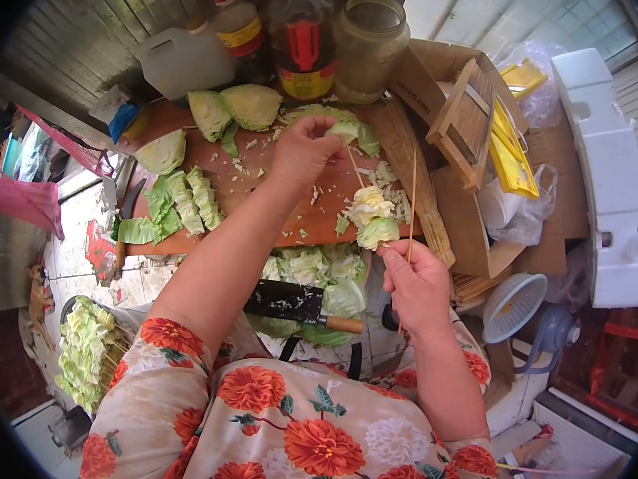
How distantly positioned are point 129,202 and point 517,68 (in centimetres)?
110.8

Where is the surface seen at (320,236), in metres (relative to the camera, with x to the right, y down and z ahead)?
(0.003, -0.006, 0.474)

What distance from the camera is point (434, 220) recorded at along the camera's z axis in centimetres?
42.9

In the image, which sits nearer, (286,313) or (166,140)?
(166,140)

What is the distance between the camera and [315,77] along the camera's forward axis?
1.166ft

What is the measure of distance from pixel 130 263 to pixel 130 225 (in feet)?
1.325

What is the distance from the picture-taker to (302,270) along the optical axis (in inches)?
20.58

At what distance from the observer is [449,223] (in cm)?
45.0

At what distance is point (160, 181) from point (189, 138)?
0.118 metres

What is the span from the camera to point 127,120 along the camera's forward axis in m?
0.400

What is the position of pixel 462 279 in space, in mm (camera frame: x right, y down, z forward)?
(371, 109, 556)

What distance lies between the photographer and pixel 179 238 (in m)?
0.482

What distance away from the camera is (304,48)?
0.280 m

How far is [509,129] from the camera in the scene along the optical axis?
0.388 meters

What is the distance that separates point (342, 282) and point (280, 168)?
33.8 cm

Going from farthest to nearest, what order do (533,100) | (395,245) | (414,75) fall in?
(533,100)
(414,75)
(395,245)

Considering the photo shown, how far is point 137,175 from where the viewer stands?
47.2 centimetres

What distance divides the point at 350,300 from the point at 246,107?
0.464 m

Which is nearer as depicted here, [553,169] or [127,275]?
[553,169]

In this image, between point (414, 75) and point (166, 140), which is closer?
point (414, 75)

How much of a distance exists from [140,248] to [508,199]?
86.6 centimetres

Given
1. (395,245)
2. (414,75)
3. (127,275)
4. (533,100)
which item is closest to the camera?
(395,245)

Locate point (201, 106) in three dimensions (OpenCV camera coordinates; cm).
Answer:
(-23.2, -25.4, 38.6)
